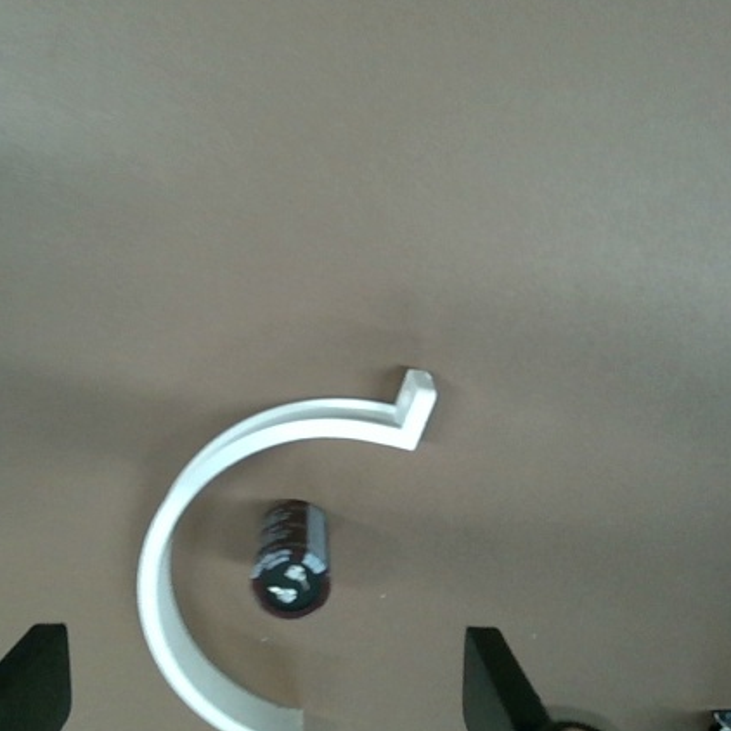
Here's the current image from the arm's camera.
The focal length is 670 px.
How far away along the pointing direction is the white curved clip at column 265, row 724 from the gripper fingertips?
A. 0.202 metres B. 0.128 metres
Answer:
B
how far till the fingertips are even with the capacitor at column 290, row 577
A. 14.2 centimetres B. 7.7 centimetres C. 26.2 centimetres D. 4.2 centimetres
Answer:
B
